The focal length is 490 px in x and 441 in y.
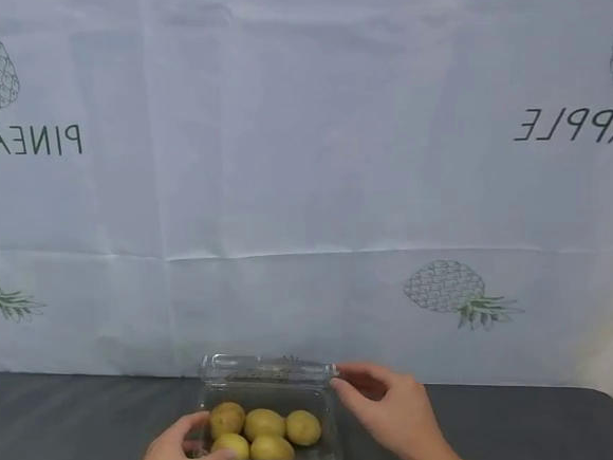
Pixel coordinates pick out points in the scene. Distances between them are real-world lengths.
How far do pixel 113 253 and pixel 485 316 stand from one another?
0.489 meters

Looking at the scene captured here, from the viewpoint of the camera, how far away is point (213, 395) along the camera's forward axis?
630 millimetres

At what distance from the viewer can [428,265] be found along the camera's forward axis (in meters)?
0.657

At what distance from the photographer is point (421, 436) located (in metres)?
0.510

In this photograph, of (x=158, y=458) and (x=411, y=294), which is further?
(x=411, y=294)

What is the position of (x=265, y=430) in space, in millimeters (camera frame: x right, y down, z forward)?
(-51, 288, 621)

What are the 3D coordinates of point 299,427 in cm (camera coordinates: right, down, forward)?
(-0.9, 28.4, 63.3)

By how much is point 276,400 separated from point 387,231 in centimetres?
28.5

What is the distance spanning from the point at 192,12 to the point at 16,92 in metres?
0.192

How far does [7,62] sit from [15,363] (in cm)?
50.9

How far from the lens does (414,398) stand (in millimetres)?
534

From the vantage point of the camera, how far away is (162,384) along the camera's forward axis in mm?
719

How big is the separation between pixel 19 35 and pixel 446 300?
59.7 cm

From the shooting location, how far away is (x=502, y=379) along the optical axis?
2.535 ft

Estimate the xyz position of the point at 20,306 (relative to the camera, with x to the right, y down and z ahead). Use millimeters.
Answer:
(-389, 116, 593)

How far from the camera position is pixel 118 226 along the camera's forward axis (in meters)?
0.529

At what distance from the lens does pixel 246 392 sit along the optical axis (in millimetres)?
646

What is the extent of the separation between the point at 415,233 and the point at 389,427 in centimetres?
24.5

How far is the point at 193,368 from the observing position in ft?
2.239
